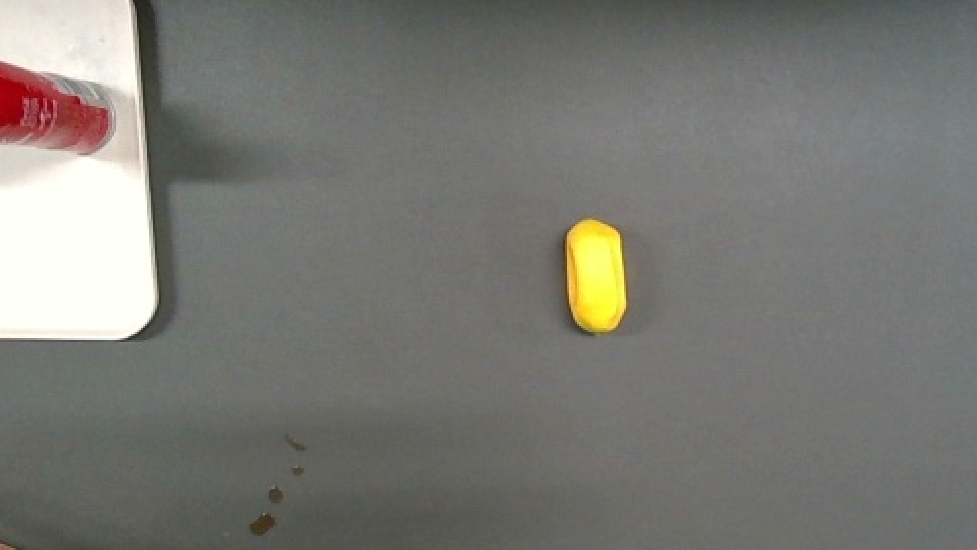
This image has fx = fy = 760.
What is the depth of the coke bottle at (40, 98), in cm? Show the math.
True size: about 4.6 cm
Opposite edges: (35, 145), (43, 73)
Size in pixels = sqrt((43 - 35)^2 + (145 - 73)^2) = 72 px
Depth = focal length * true size / size in pixels = 760 * 4.6 / 72 = 48.6 cm
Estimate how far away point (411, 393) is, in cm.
58.8
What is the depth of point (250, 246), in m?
0.564
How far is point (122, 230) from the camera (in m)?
0.555
